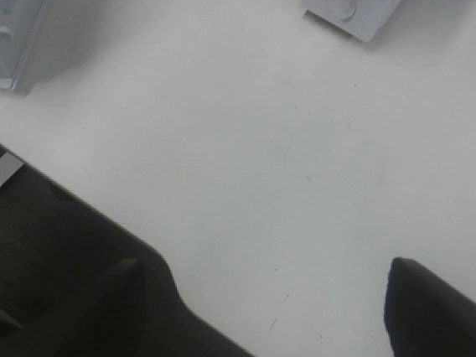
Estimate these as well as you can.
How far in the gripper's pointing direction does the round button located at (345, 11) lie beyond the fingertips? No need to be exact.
About 0.39 meters, forward only.
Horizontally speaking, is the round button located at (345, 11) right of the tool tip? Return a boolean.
true
